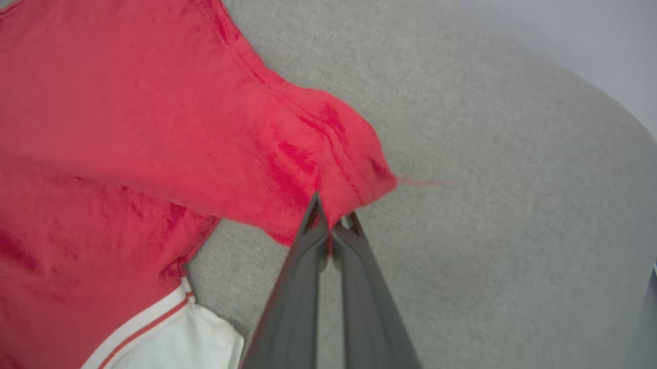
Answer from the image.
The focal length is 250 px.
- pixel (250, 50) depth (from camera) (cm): 20.1
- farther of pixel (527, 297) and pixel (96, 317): pixel (527, 297)
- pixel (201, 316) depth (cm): 17.6
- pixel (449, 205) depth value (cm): 20.1
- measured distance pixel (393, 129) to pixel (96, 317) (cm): 26.4
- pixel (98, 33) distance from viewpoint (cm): 19.3
